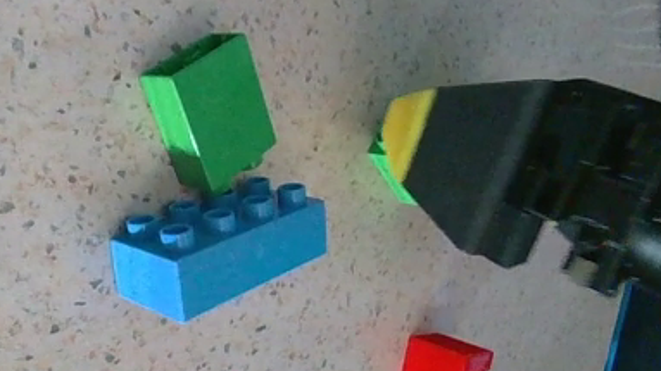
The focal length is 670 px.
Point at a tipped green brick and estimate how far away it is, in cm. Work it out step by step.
Location: (213, 111)
Endpoints: (188, 48), (238, 175)
Span in the image = √((238 - 188)² + (175 - 48)²) = 136 px
Physical span ≈ 4.1 cm
Distance from the camera = focal length · physical span / span in the image = 670 · 4.1 / 136 = 20.2 cm
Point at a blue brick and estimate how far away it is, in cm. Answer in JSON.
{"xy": [220, 254], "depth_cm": 19.1}
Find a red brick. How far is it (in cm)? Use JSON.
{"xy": [444, 366], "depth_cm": 32.8}
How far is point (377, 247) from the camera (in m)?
0.304
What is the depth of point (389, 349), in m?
0.331
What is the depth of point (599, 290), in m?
0.217
